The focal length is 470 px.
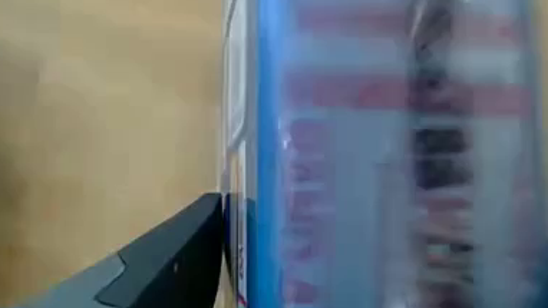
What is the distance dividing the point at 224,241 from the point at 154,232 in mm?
21

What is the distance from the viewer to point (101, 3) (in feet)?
0.730

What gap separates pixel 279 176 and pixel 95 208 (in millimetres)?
177

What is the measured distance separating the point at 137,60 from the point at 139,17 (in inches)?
0.81

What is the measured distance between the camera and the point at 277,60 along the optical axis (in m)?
0.060

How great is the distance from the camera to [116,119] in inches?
8.49

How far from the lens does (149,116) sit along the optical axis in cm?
21.2

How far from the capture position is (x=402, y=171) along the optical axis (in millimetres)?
59

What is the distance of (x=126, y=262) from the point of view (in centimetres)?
7.2

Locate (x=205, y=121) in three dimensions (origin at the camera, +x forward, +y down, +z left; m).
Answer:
(0.205, -0.015, 0.030)

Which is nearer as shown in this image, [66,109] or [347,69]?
[347,69]

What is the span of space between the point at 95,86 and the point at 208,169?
0.229 ft

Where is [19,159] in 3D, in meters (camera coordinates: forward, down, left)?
(0.226, 0.003, 0.122)

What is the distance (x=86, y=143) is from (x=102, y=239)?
4.5 cm

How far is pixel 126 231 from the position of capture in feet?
0.688

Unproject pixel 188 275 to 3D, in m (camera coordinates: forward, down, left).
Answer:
(0.078, 0.020, 0.014)

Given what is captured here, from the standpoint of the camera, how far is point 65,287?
0.215ft

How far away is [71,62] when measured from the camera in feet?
0.735

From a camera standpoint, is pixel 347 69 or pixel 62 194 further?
pixel 62 194
